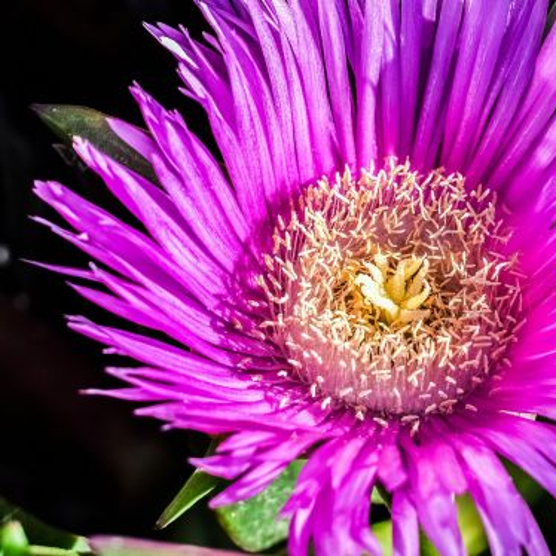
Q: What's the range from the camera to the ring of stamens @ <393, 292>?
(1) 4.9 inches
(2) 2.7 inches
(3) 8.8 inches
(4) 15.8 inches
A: (3)
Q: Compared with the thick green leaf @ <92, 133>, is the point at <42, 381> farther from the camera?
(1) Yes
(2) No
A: (1)
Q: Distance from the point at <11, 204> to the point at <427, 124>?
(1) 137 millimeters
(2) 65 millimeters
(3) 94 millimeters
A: (2)
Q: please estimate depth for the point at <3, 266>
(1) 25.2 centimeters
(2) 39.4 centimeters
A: (1)
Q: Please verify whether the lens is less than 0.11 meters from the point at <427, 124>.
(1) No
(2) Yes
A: (1)
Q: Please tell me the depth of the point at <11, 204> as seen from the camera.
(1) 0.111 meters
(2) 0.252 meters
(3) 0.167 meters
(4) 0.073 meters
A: (2)
